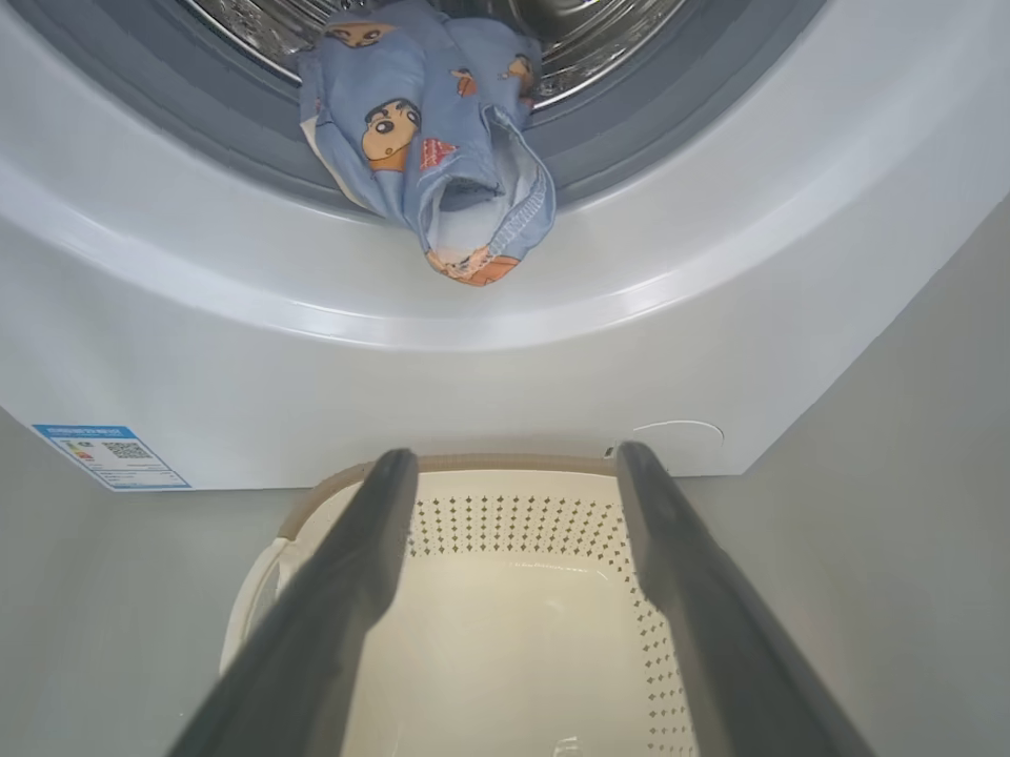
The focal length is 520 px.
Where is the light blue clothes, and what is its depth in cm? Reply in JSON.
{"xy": [433, 137], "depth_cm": 20.4}
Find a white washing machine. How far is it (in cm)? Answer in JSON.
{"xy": [511, 390], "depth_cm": 36.2}
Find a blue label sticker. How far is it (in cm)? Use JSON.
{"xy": [112, 458], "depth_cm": 39.2}
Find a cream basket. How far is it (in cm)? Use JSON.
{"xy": [511, 631], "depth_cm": 44.2}
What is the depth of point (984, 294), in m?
0.774
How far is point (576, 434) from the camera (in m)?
0.419
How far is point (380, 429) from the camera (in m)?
0.389
